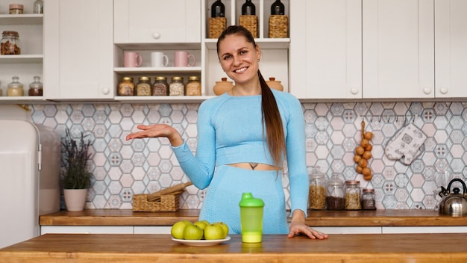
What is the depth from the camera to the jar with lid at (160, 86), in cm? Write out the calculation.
Edges: (160, 76), (160, 95)
Actual span across the line of sight: about 11.8 cm
Apparent span = 95 - 76 = 19 px
Focal length: about 610 px
Depth = focal length * actual span / apparent span = 610 * 11.8 / 19 = 378.8 cm
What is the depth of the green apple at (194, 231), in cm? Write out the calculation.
Edges: (183, 232), (203, 232)
Actual span across the line of sight: about 6.0 cm
Apparent span = 203 - 183 = 20 px
Depth = focal length * actual span / apparent span = 610 * 6.0 / 20 = 183.0 cm
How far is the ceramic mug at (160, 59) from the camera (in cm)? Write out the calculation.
Edges: (150, 59), (168, 59)
Actual span across the line of sight: about 11.1 cm
Apparent span = 168 - 150 = 18 px
Depth = focal length * actual span / apparent span = 610 * 11.1 / 18 = 376.2 cm
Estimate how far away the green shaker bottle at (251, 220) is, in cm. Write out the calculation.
Edges: (250, 192), (250, 243)
Actual span across the line of sight: about 15.6 cm
Apparent span = 243 - 192 = 51 px
Depth = focal length * actual span / apparent span = 610 * 15.6 / 51 = 186.6 cm
